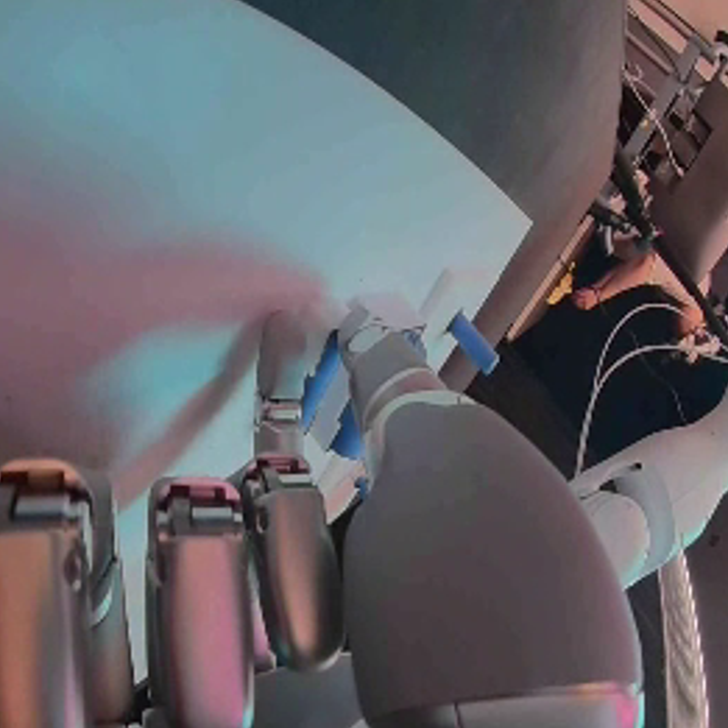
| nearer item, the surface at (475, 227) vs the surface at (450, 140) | the surface at (450, 140) |
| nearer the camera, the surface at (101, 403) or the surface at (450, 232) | the surface at (101, 403) |
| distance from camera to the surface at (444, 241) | 19.5 cm |
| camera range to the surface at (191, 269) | 8.4 cm |
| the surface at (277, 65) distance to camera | 7.1 cm |
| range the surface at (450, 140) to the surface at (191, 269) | 11.0 cm |
